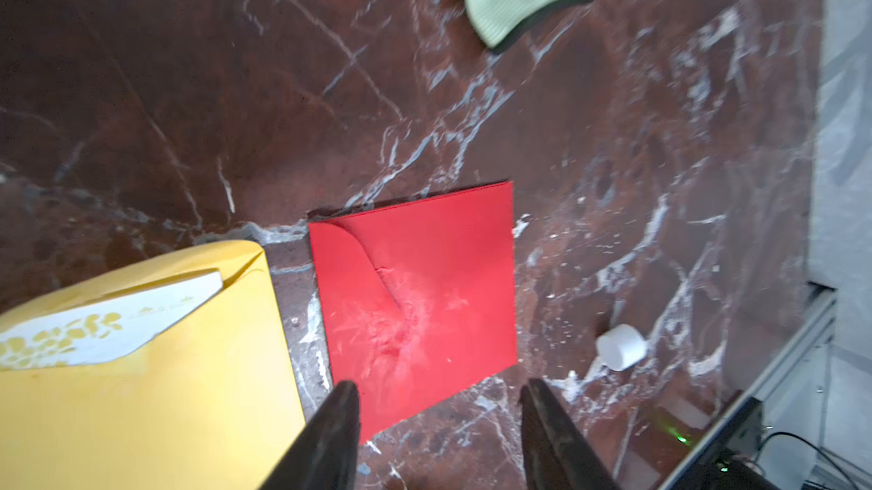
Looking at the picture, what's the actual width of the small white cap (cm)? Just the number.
3.2
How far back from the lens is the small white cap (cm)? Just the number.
24.2
